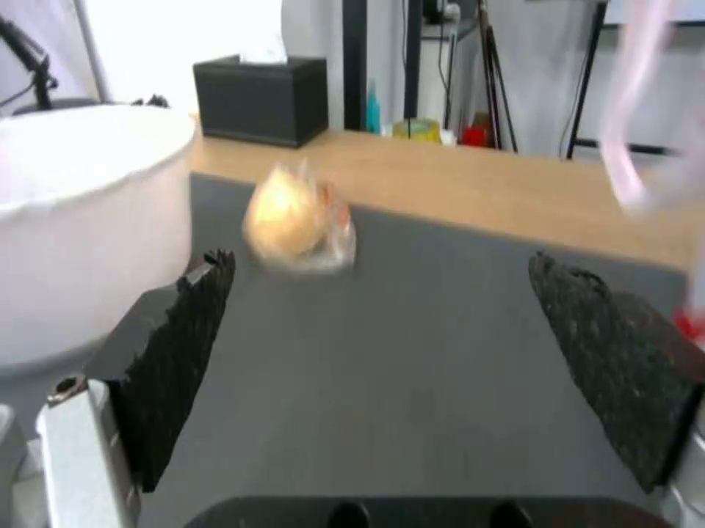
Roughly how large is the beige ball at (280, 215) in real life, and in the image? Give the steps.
Actual span ≈ 7.8 cm
Opposite edges: (250, 201), (322, 236)
Span in pixels = sqrt((322 - 250)^2 + (236 - 201)^2) = 80 px
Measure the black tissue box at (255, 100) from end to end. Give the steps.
Actual span ≈ 22.9 cm
Opposite edges: (198, 99), (326, 102)
Span in pixels = sqrt((326 - 198)^2 + (102 - 99)^2) = 128 px
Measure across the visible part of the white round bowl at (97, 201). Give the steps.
Actual span ≈ 22.0 cm
Opposite edges: (97, 106), (97, 340)
Span in pixels = 340 - 106 = 234 px
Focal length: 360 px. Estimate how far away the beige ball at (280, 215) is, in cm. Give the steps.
Depth = focal length * actual span / span in pixels = 360 * 7.8 / 80 = 35.1 cm
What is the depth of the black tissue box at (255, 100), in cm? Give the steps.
Depth = focal length * actual span / span in pixels = 360 * 22.9 / 128 = 64.4 cm
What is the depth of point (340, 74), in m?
0.85
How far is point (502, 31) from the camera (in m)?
2.50
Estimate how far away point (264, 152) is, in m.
0.60
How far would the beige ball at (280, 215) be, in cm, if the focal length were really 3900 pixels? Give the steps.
Depth = focal length * actual span / span in pixels = 3900 * 7.8 / 80 = 380.2 cm
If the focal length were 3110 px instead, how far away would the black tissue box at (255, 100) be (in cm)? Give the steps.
Depth = focal length * actual span / span in pixels = 3110 * 22.9 / 128 = 556.4 cm
